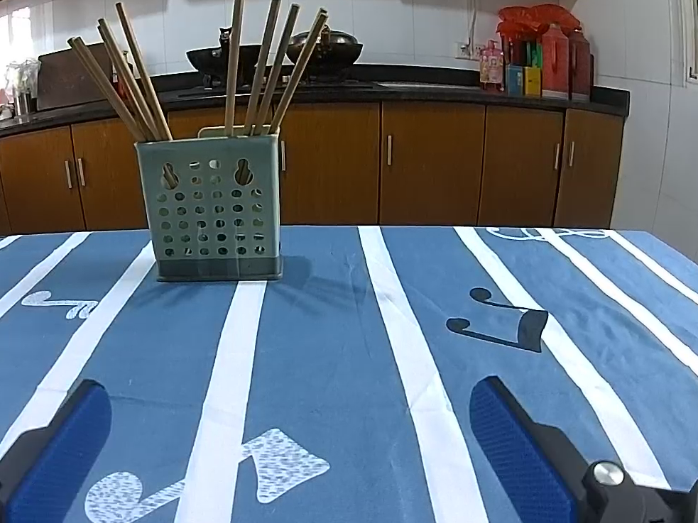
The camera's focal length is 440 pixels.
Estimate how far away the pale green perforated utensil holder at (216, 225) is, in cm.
42.4
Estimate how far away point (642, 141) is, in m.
1.358
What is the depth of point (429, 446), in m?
0.229
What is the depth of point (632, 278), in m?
0.407
